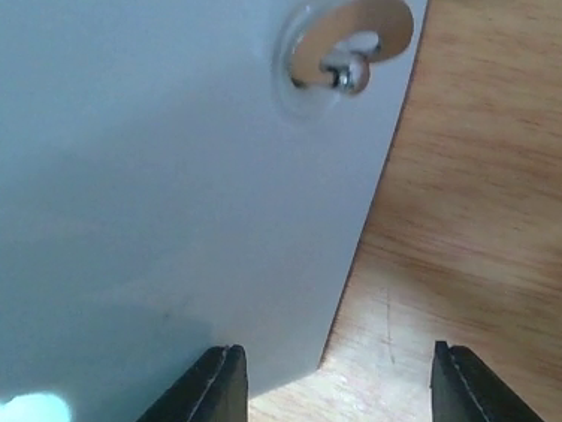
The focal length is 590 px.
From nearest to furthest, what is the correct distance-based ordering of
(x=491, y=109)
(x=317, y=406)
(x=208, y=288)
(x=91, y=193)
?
(x=91, y=193), (x=208, y=288), (x=491, y=109), (x=317, y=406)

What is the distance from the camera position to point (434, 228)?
0.118m

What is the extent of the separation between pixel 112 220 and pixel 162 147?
1.0 centimetres

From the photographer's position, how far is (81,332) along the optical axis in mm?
72

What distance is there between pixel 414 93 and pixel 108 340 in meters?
0.075

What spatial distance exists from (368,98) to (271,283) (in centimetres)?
3.7

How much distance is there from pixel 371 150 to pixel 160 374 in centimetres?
5.5

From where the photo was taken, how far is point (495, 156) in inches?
4.34

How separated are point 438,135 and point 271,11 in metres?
0.053

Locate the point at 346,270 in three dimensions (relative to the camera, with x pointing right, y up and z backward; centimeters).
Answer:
(1.4, -1.2, -12.5)

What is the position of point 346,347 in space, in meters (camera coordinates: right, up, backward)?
(0.015, -0.030, -0.131)

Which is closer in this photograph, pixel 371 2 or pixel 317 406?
pixel 371 2

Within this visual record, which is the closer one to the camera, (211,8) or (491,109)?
(211,8)

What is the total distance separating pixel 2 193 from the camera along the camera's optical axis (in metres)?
0.059

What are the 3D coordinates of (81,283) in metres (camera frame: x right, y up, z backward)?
(-0.022, -0.008, -0.070)

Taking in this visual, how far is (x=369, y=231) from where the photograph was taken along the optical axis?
12.5cm

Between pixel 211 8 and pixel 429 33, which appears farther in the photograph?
pixel 429 33

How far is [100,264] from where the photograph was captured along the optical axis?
0.070 m

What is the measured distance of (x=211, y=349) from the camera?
0.312 feet

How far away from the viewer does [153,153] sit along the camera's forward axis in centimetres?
7.0

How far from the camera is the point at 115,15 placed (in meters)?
0.061

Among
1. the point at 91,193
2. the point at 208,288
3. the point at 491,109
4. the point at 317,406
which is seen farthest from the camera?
the point at 317,406

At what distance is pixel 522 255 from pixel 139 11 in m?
0.083
